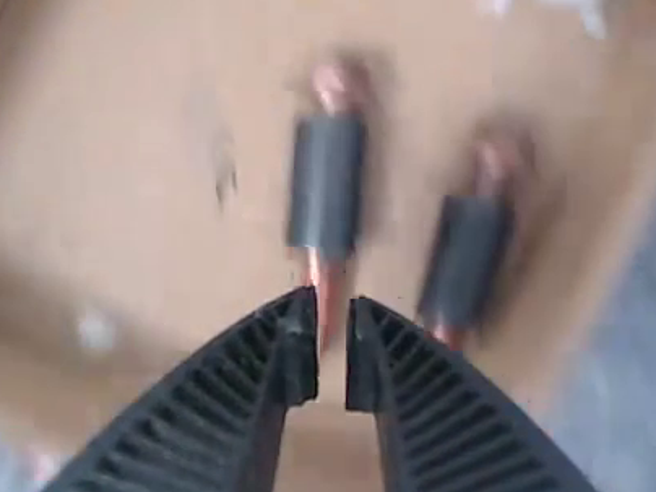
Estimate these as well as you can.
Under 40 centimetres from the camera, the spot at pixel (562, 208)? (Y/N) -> Y.
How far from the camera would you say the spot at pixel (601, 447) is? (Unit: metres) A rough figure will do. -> It's 0.19 metres away.
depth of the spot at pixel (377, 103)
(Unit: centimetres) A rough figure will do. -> Around 19 centimetres.
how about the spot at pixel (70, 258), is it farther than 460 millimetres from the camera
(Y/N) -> N.
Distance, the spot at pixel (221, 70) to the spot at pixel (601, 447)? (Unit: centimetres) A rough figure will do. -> approx 14 centimetres
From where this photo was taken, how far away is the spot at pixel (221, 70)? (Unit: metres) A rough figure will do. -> Depth: 0.19 metres.
